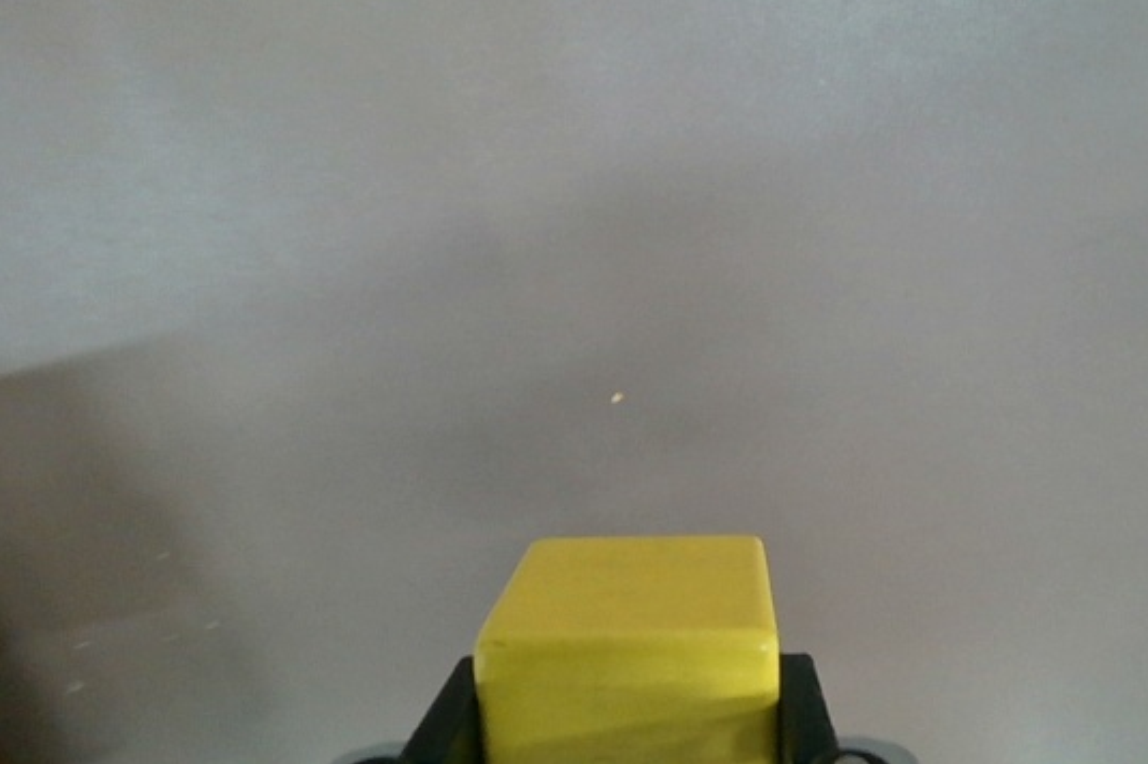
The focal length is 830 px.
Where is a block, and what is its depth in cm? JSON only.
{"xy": [627, 715], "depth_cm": 13.8}
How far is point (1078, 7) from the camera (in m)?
0.377
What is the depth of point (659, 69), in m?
0.400
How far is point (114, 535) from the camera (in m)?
0.516
